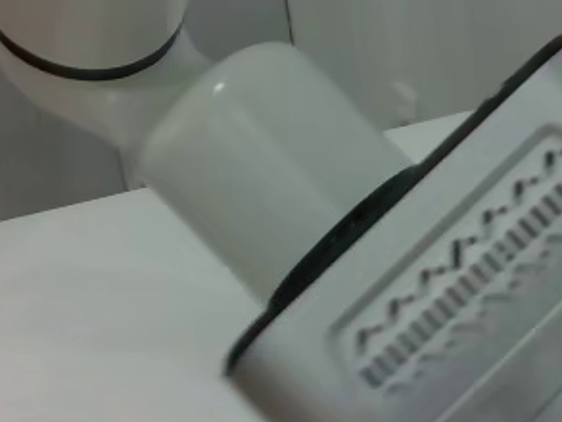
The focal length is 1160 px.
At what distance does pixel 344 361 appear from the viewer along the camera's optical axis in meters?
0.27

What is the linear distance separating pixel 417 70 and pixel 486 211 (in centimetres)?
129.3

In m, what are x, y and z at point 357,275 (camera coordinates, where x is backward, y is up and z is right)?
(-0.272, -0.015, 0.018)

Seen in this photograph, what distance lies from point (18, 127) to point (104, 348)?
1.54 meters

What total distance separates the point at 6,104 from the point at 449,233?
1890 millimetres

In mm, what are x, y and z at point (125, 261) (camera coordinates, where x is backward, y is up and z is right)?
(-708, -31, -93)

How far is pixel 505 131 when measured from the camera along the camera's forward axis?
273 millimetres

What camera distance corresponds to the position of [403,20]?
156.1 cm

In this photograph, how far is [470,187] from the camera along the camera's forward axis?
0.27 metres

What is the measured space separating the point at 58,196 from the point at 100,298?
155.4 centimetres

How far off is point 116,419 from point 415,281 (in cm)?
32.8

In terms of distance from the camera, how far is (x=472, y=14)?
52.02 inches

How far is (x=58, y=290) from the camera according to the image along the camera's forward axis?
2.250 ft

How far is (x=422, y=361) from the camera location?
0.890ft

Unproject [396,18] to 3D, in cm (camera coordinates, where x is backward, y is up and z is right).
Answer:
(-158.7, 26.4, 15.7)

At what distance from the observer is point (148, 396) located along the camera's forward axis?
0.58m

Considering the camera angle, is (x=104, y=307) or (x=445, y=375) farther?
(x=104, y=307)

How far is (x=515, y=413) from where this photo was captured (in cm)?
28.6

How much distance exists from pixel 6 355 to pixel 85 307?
5.5cm
